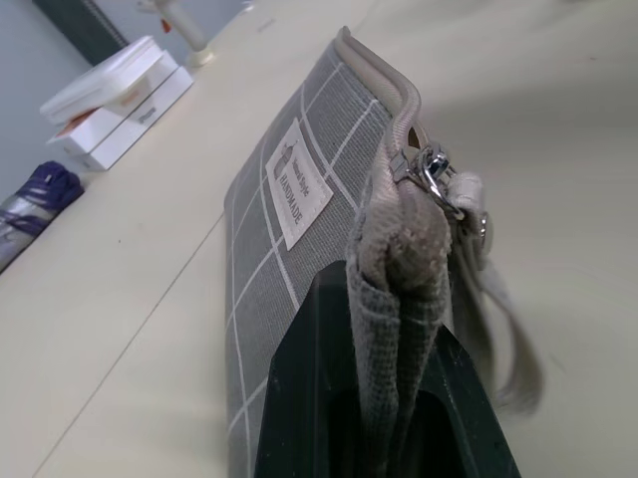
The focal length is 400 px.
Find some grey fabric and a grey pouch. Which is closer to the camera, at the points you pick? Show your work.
Grey fabric: pixel (342, 119), depth ≈ 13.5 cm
Grey pouch: pixel (411, 243), depth ≈ 5.8 cm
Compare the depths: 5.8 < 13.5
Closer: grey pouch
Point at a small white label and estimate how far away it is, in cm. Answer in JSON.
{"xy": [300, 191], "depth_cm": 15.1}
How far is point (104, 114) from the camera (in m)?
0.480
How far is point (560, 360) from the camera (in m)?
0.099
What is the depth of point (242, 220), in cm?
20.7
